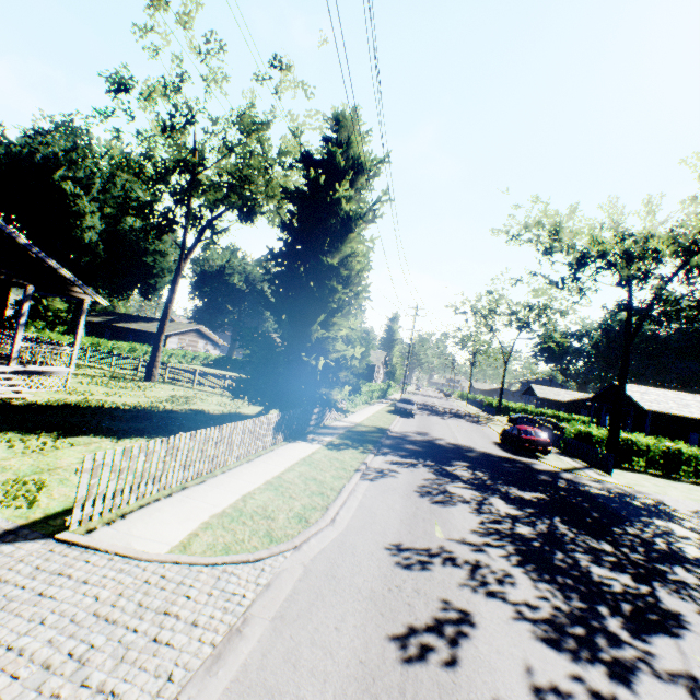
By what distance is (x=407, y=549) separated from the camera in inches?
283

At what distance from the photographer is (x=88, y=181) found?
39.3 metres

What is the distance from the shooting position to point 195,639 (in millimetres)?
4051

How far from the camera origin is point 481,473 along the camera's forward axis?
49.5 feet

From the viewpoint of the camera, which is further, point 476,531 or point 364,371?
point 364,371

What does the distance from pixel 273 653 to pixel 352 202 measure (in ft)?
53.6

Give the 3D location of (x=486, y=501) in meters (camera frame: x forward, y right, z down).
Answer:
(11.24, 4.37, 4.87)

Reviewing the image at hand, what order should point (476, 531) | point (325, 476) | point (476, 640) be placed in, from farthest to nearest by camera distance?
point (325, 476) → point (476, 531) → point (476, 640)

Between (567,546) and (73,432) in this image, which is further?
(73,432)

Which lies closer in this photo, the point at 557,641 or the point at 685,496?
the point at 557,641

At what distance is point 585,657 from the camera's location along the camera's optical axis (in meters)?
4.95

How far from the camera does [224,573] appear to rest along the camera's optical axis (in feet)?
17.4

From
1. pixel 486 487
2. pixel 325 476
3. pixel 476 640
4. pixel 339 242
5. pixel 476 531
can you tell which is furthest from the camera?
pixel 339 242

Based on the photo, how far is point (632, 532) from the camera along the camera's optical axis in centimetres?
1073

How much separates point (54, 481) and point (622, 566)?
12854mm

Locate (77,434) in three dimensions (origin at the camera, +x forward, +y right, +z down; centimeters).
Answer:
(1053, -821, 255)

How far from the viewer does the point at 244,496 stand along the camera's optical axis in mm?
8109

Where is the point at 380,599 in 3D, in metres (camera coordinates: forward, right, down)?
(5.39, 0.46, 3.85)

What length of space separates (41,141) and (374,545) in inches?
2121

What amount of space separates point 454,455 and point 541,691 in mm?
13985

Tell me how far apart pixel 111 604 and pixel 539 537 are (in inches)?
366

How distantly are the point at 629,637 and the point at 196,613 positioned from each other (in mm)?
6655

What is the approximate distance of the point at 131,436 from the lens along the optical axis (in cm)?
1137
